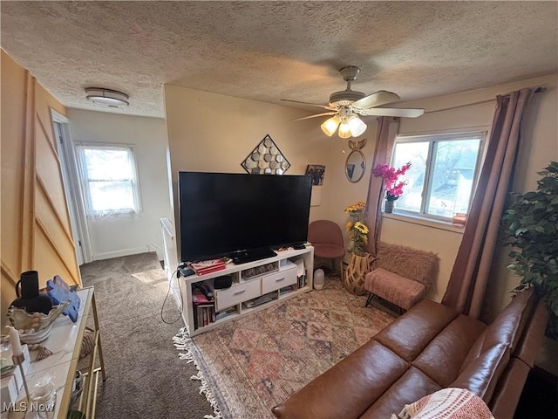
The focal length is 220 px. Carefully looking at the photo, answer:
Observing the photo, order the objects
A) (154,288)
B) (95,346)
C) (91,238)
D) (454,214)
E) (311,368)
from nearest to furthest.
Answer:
1. (95,346)
2. (311,368)
3. (454,214)
4. (154,288)
5. (91,238)

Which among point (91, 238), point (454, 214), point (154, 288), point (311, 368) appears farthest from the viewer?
point (91, 238)

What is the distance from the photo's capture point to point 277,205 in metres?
2.56

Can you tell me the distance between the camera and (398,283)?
92.7 inches

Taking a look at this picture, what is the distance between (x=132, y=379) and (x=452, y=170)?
11.4 feet

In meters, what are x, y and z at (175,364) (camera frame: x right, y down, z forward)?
(-0.85, 1.27, 1.83)

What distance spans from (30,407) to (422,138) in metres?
3.41

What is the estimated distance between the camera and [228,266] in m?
2.26

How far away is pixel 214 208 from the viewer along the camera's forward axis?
2.19 metres

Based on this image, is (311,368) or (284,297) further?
(284,297)

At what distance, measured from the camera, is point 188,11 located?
1.05 m

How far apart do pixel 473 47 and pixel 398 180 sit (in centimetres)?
158

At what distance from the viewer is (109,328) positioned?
2.20 metres

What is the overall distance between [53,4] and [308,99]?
6.67 feet

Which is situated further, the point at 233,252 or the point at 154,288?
the point at 154,288

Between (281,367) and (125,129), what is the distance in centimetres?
396

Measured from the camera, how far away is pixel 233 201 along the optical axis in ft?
7.47

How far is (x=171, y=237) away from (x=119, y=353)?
1.10 metres

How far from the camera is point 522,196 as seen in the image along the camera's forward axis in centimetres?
165

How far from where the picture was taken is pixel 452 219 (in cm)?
235

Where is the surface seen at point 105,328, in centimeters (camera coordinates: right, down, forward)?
(-172, 117, 220)

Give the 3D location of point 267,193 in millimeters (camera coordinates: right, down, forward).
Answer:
(-130, -178, 2463)

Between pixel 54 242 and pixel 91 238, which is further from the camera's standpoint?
pixel 91 238
